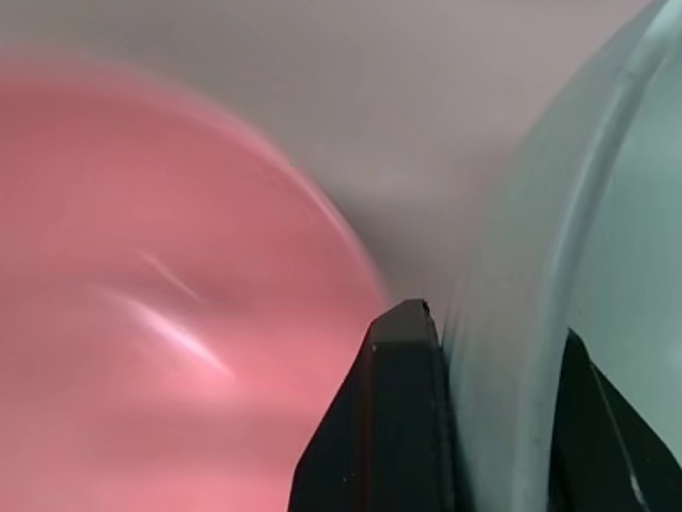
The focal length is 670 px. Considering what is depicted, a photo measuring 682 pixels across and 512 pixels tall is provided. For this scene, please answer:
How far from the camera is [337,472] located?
6.5 cm

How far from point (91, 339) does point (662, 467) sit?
0.462 ft

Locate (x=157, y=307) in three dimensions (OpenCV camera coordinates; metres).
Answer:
(-0.046, 0.013, 0.172)

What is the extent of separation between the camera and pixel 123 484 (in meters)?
0.17

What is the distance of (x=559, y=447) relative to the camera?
0.06 m

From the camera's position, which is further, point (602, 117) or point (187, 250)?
point (187, 250)

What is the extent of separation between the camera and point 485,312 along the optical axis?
6.9 centimetres

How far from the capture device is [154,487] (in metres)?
0.17

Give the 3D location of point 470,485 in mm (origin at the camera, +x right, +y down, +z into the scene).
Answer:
(13, 22, 64)

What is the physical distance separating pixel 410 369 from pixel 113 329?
0.12 metres

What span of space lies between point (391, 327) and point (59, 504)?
121 mm

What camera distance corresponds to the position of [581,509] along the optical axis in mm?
58

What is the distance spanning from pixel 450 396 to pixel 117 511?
0.12 m

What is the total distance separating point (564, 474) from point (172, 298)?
0.13 m

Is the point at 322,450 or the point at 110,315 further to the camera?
the point at 110,315

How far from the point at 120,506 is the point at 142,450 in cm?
1.4

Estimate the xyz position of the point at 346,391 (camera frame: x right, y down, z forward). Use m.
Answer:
(0.001, 0.015, 0.074)

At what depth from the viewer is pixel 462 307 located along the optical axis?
79 mm

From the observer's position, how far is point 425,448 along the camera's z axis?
0.06 m

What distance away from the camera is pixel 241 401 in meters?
0.17
